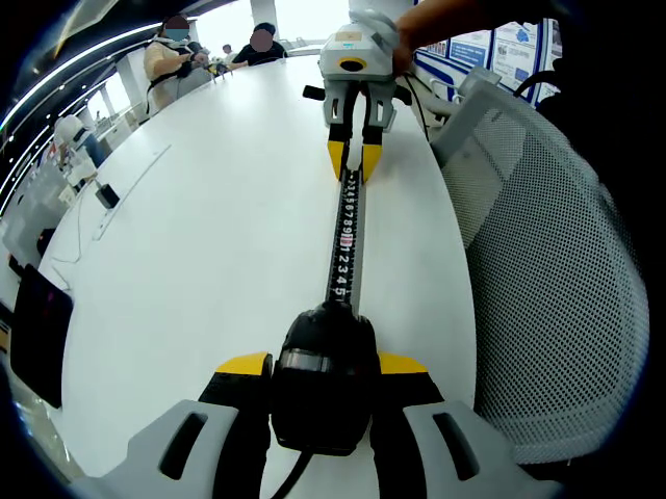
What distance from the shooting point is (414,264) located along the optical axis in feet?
0.659

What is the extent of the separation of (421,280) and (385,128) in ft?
0.563

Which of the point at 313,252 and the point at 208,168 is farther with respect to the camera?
the point at 208,168

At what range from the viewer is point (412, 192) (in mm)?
254

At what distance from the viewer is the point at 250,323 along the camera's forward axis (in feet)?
0.581

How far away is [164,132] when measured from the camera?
1.649 ft

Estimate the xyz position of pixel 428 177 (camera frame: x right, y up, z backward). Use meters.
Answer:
(0.140, 0.106, -0.272)

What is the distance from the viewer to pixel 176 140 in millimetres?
426

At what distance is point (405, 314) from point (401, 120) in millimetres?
398

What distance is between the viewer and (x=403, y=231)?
0.732 ft

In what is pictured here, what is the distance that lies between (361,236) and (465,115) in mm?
261

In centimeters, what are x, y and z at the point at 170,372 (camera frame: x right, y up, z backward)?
(-15.2, -11.5, -14.7)

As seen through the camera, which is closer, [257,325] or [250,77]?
[257,325]

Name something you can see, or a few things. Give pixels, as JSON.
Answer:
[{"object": "grey mesh chair", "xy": [552, 261]}]

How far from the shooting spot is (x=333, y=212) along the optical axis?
0.241 meters

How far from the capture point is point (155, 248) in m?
0.229

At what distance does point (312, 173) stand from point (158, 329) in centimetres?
27.0

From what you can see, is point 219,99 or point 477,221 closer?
point 477,221
